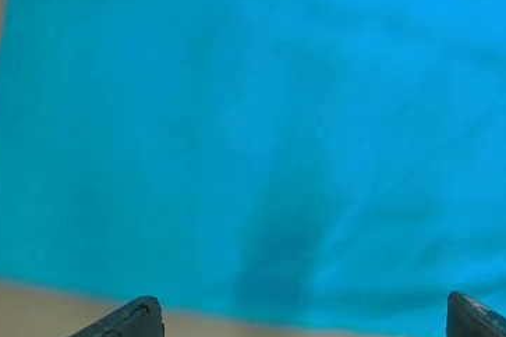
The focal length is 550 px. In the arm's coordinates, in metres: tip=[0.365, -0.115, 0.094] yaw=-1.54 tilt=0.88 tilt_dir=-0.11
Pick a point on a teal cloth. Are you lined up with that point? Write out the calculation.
Teal cloth: at (317, 116)
Going straight down, the gripper lands at: (277, 288)
Gap right in the image ≈ 0.016 m
Gap up in the image ≈ 0.068 m
Image right, in the arm's axes = (cos(yaw), sin(yaw)) = (cos(-1.54), sin(-1.54)) = (0.031, -1.000)
Image up, in the arm's axes = (-sin(yaw), cos(yaw)) = (1.000, 0.031)
Move = gap right · image right + gap up · image up = 0.016 · (0.031, -1.000) + 0.068 · (1.000, 0.031) = (0.068, -0.014) m
Target = tip + move = (0.365, -0.115) + (0.068, -0.014) = (0.433, -0.129) m
Distance to move = √(0.068² + (-0.014)²) = 0.069 m
Lined up (within 0.02 m)? 0.069 ≥ 0.02, so no
